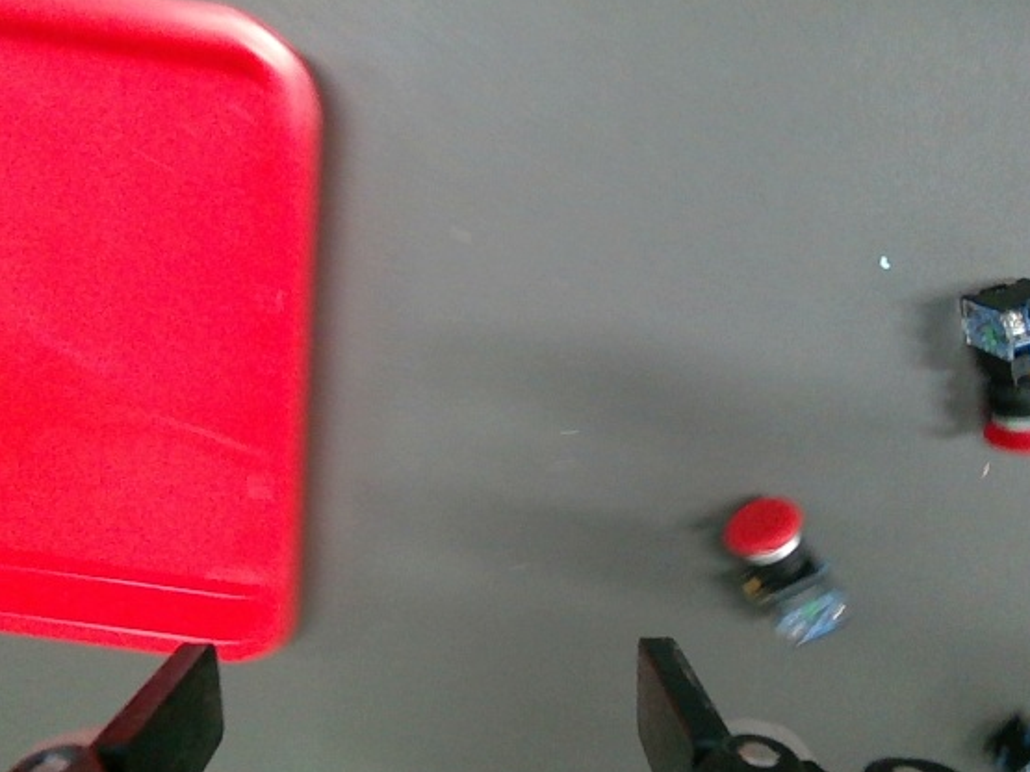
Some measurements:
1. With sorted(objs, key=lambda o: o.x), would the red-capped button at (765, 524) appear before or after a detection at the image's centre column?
after
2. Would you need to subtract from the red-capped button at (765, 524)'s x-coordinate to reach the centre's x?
yes
